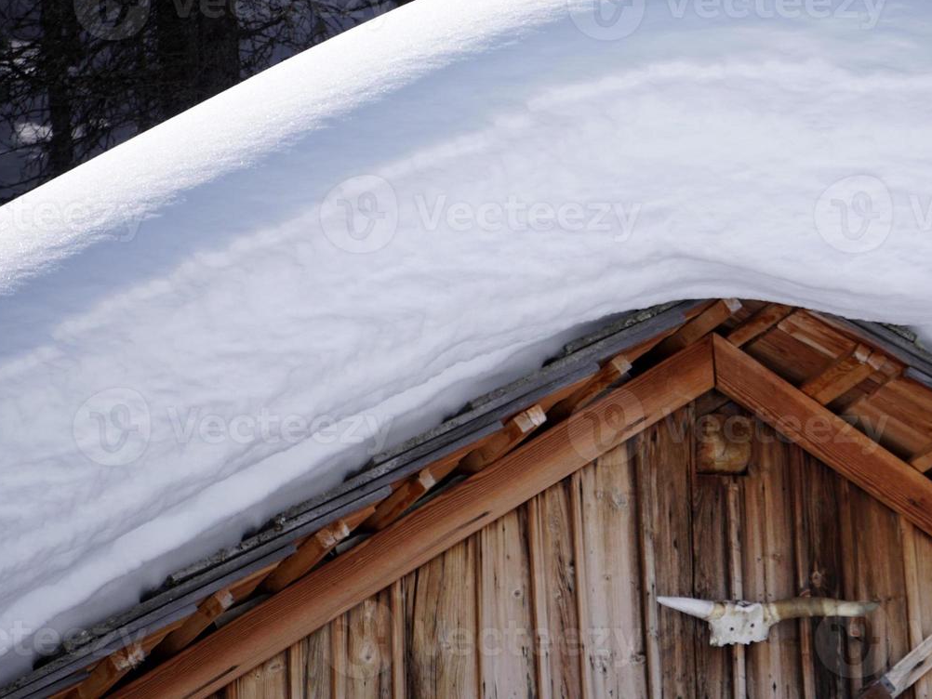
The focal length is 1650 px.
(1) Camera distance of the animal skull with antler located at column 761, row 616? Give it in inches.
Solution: About 190.8 inches from the camera.
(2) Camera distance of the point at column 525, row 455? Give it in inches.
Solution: About 182.4 inches from the camera.
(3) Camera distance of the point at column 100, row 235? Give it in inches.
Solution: About 129.7 inches from the camera.
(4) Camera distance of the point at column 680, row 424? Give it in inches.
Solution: About 188.6 inches from the camera.
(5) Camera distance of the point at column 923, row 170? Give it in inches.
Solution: About 139.2 inches from the camera.
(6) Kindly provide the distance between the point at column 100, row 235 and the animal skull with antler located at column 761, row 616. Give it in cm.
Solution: Approximately 237.0 centimetres.
